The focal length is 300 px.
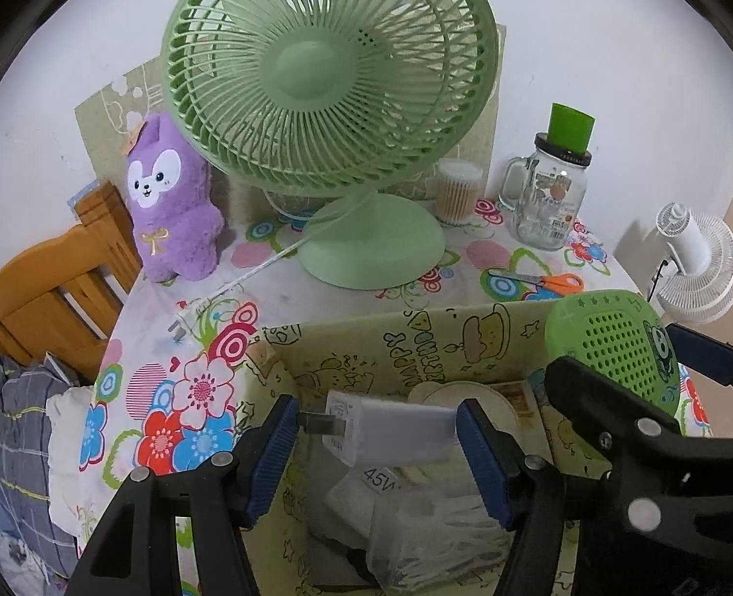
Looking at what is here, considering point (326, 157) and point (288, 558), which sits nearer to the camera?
point (288, 558)

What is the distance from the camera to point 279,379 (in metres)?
0.159

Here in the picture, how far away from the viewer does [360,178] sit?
8.41 inches

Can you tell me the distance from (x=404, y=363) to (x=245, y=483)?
12.2 cm

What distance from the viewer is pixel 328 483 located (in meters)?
0.172

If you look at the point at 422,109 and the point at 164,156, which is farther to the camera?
the point at 164,156

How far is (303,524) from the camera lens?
14.1 centimetres

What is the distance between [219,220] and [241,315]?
12.6 centimetres

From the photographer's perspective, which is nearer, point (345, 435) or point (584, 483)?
point (584, 483)

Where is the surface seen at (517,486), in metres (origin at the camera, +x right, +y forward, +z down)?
(0.040, 0.060, 0.049)

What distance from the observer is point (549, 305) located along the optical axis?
0.155m

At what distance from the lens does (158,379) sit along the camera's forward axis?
9.48 inches

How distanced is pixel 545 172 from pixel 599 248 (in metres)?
0.177

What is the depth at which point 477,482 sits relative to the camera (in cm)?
7.8

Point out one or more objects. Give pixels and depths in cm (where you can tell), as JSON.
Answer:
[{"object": "purple plush toy", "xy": [172, 201], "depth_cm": 27.6}, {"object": "open patterned storage box", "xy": [421, 338], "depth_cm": 15.9}, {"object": "plastic bag", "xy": [435, 543], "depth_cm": 10.1}, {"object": "white USB charger", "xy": [392, 433], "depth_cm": 9.7}, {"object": "wooden chair", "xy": [55, 294]}]

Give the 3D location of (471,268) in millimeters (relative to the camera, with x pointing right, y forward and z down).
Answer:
(117, 321, -35)

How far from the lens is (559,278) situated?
306 millimetres

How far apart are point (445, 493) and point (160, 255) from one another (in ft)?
1.224
